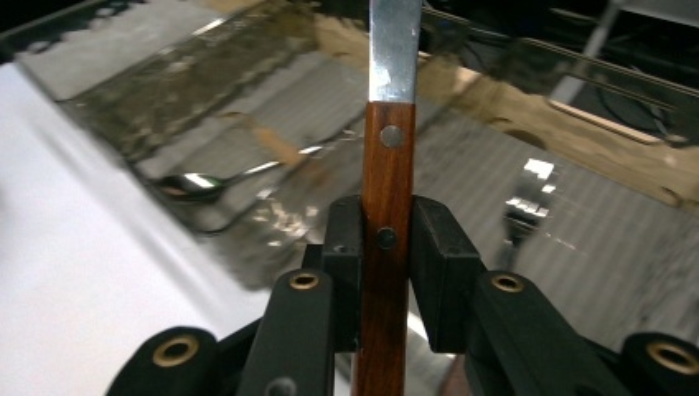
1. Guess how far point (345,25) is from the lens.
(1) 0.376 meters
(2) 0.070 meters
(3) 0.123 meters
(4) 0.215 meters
(1) 0.376 meters
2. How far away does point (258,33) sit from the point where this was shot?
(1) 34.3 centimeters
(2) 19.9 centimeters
(1) 34.3 centimeters
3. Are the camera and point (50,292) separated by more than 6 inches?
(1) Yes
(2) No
(1) Yes
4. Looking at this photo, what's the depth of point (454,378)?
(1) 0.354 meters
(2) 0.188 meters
(2) 0.188 meters
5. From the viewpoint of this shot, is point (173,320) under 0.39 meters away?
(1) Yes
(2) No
(1) Yes
